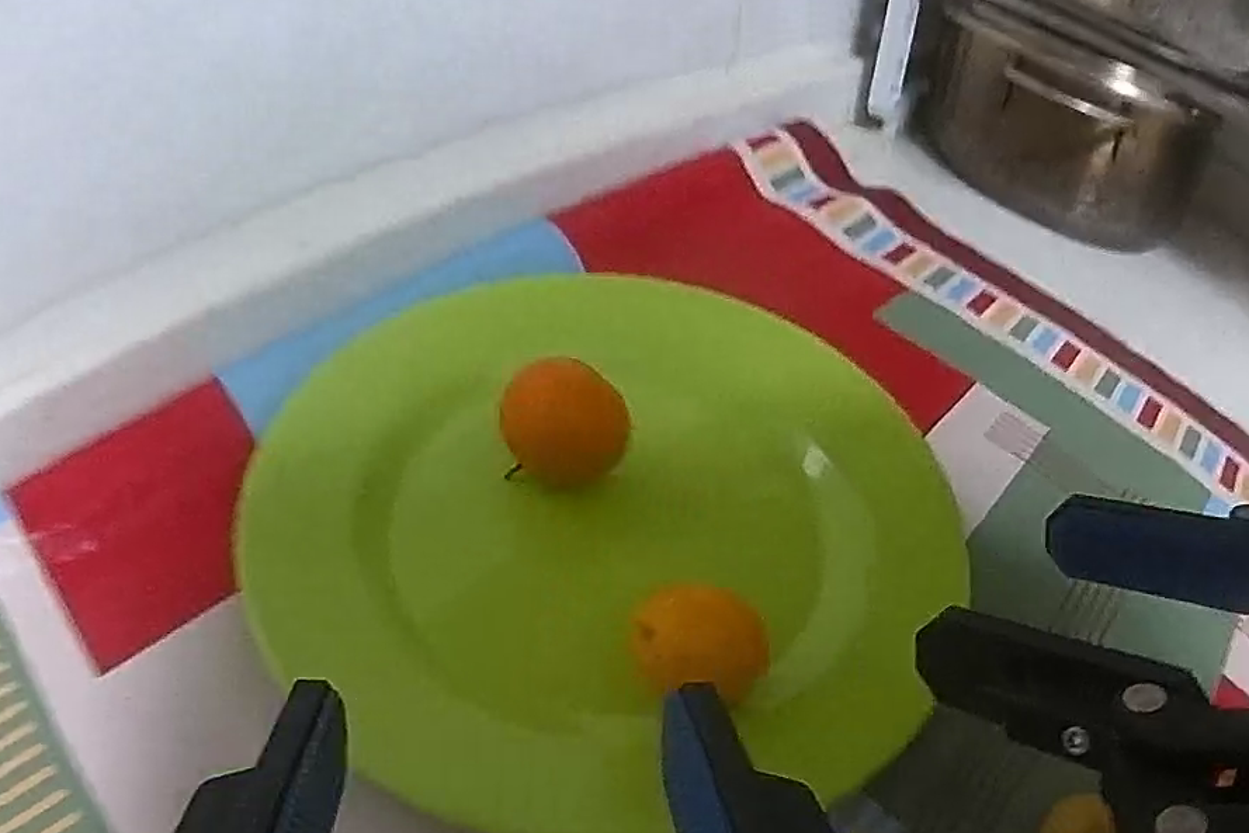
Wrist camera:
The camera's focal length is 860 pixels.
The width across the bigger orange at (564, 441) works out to 4 cm.
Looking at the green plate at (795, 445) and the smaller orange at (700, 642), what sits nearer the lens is the smaller orange.
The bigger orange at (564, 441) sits 25 cm from the camera.
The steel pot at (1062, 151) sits 38 cm from the camera.
